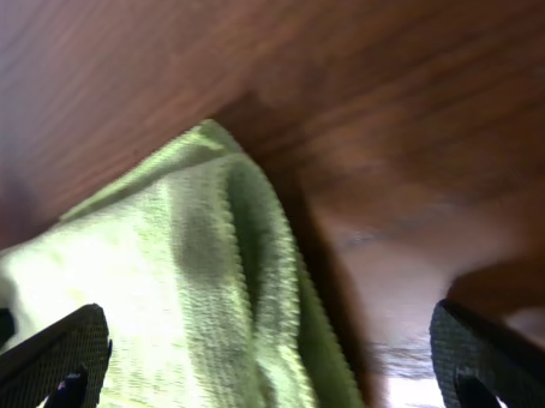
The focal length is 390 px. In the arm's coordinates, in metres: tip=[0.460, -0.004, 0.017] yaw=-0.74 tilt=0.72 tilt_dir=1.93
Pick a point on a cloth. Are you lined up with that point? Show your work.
Cloth: pixel (172, 251)
Where the gripper would land if lowered vertically: (285, 319)
Offset right in the picture ≈ -0.034 m
Offset up in the picture ≈ 0.014 m
Picture right, in the arm's axes = (cos(yaw), sin(yaw)) = (cos(-0.74), sin(-0.74)) = (0.738, -0.674)
Picture up, in the arm's axes = (-sin(yaw), cos(yaw)) = (0.674, 0.738)
Move = offset right × picture right + offset up × picture up = -0.034 × (0.738, -0.674) + 0.014 × (0.674, 0.738) = (-0.016, 0.033) m
New position = tip + move = (0.460, -0.004) + (-0.016, 0.033) = (0.444, 0.029) m
Distance to move = √((-0.016)² + 0.033²) = 0.037 m
Lined up (within 0.02 m)? 0.037 ≥ 0.02, so no
